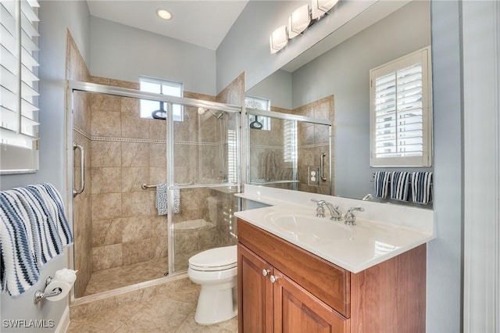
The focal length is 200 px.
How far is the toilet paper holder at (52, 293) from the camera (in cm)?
102.0
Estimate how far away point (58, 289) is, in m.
1.02
